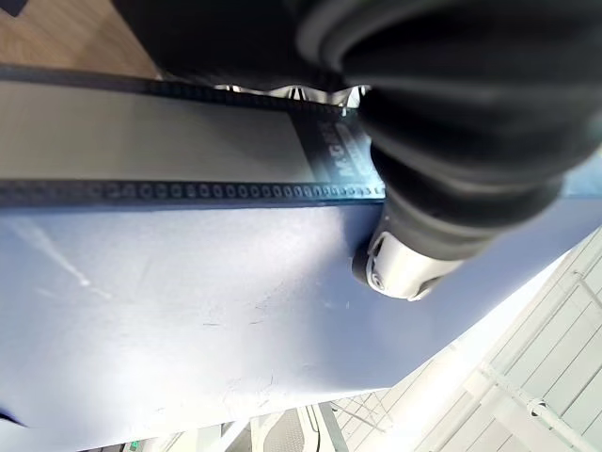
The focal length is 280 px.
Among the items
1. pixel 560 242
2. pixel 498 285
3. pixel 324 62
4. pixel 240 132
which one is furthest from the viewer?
pixel 498 285

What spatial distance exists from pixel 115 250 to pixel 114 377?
0.088 m

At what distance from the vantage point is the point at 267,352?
0.502 feet

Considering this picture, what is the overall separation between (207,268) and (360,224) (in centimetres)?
5.1

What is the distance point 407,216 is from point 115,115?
0.082 metres

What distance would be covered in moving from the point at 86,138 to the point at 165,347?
0.283 feet

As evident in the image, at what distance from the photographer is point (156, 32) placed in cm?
7.0

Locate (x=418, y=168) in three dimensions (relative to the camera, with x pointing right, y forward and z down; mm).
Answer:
(23, 60, -14)

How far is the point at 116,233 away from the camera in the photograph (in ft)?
0.232

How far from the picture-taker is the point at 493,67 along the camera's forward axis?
0.040m

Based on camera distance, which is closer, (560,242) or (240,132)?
(240,132)

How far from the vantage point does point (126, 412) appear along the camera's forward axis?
166mm

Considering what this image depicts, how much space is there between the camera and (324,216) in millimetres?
85

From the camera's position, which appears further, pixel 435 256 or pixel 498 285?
pixel 498 285

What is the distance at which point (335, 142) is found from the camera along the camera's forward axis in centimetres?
9.6

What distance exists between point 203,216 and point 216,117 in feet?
0.112

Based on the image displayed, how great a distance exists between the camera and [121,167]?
71 millimetres

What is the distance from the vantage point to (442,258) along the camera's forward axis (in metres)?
0.074

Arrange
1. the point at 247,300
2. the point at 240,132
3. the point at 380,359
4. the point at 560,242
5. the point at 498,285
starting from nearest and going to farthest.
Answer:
the point at 240,132
the point at 247,300
the point at 560,242
the point at 498,285
the point at 380,359

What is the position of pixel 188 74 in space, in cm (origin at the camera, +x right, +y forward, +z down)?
(-3.4, 8.1, -4.5)

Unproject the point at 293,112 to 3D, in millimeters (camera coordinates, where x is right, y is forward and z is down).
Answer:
(-6, 98, -42)
